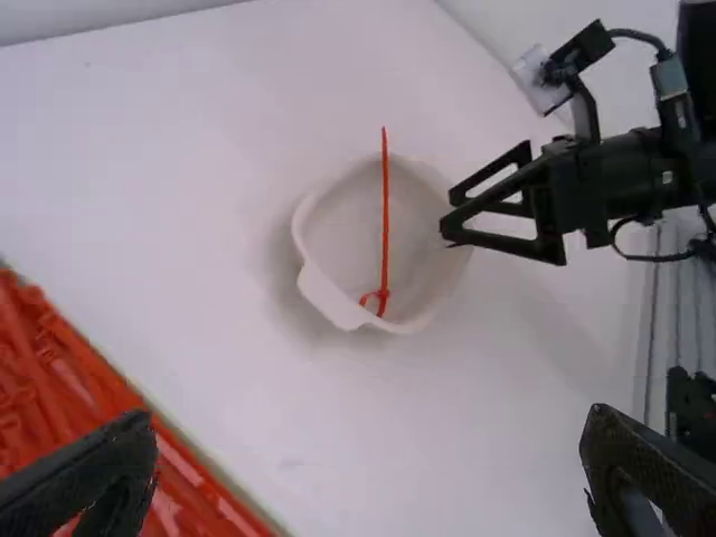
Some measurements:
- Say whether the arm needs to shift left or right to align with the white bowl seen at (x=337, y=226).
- left
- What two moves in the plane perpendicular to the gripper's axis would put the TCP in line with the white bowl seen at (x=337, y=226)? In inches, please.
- 1 inch to the left, 3 inches down
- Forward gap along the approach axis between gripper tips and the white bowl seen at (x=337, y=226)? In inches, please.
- ~13 inches
